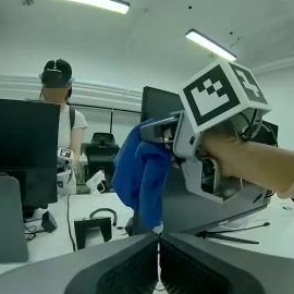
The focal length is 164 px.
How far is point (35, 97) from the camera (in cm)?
258.9
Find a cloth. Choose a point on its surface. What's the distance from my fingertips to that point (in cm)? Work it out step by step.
Where the fingertips would meet: pixel (168, 230), depth ≈ 11.0 cm
Cloth: pixel (141, 172), depth ≈ 27.3 cm
Ahead = object depth - fingertip depth = 27.3 - 11.0 = 16.3 cm
Right of the fingertips ≈ -3.6 cm
Down from the fingertips ≈ -2.4 cm
Total distance = sqrt(ahead^2 + right^2 + down^2) = sqrt(16.3^2 + (-3.6)^2 + (-2.4)^2) = 16.9 cm
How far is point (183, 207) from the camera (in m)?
0.404
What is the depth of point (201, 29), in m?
2.671
